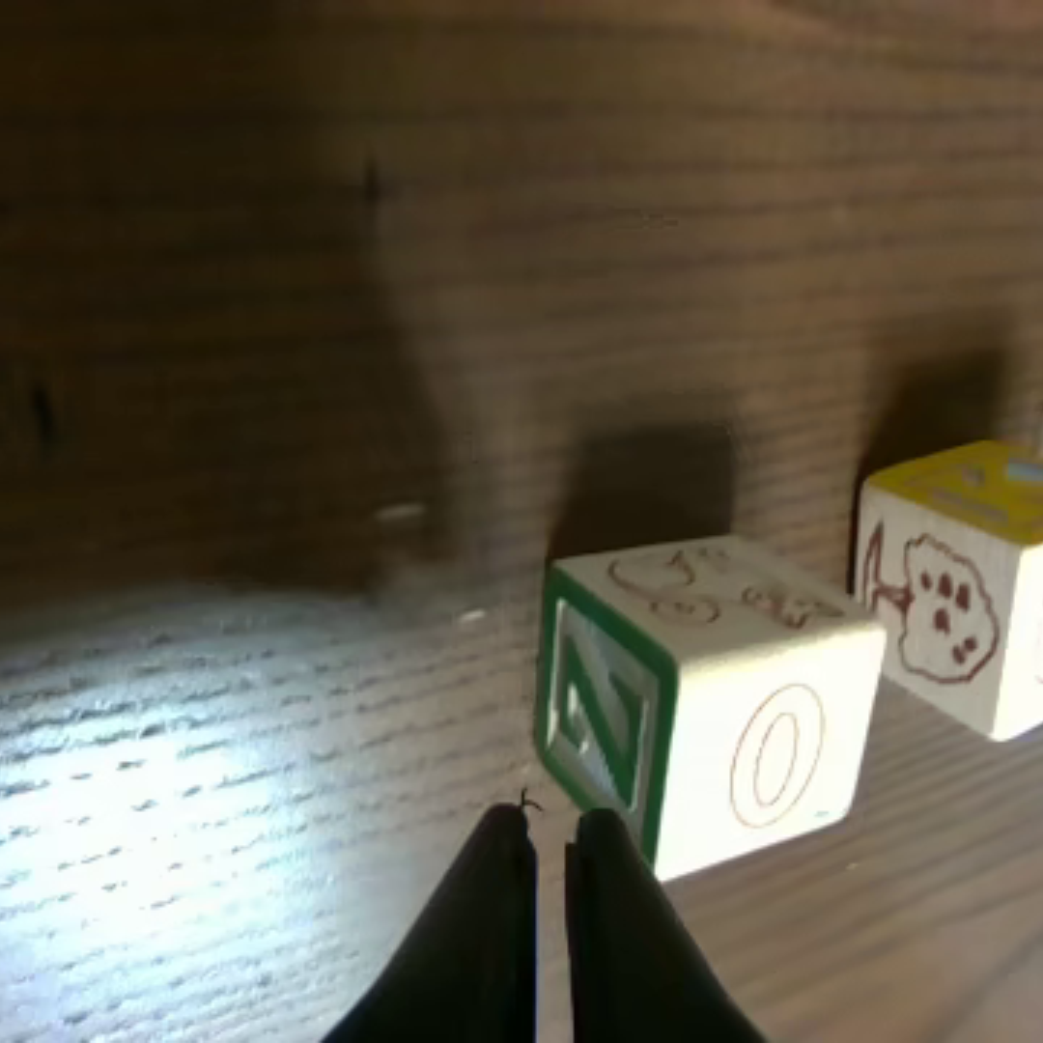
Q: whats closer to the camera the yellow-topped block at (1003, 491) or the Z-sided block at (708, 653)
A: the Z-sided block
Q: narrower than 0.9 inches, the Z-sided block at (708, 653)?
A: no
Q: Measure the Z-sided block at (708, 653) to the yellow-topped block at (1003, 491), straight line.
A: roughly 62 millimetres
